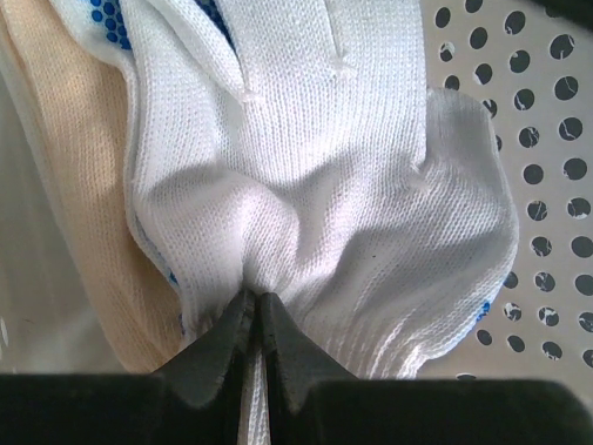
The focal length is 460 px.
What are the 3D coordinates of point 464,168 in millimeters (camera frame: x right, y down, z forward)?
(54, -17, 153)

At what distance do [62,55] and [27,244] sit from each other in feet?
0.20

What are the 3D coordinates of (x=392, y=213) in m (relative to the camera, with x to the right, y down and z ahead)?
(0.030, -0.003, 0.149)

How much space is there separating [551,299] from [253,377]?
139mm

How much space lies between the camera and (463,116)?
16.8 centimetres

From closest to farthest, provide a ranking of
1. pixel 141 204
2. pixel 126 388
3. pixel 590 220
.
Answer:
pixel 126 388 < pixel 141 204 < pixel 590 220

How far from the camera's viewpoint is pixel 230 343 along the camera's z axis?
96mm

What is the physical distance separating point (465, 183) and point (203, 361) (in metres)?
0.10

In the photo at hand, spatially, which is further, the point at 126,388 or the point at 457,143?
the point at 457,143

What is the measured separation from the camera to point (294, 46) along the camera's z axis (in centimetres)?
13.2

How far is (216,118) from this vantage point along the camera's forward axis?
5.30 inches

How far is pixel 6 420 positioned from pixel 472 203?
0.14m

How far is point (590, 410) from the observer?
18.1 cm

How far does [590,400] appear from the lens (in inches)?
7.26

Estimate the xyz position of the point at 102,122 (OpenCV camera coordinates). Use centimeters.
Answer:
(-5.5, -2.8, 12.8)

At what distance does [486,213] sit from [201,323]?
9.2 centimetres

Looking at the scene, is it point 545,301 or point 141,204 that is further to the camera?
point 545,301

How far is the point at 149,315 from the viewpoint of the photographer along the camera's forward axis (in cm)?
12.5

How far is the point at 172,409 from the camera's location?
3.7cm

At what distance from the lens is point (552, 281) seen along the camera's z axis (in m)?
0.20

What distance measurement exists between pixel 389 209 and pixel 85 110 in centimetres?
9.6

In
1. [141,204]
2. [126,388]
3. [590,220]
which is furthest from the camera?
[590,220]

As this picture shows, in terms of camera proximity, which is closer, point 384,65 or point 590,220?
point 384,65
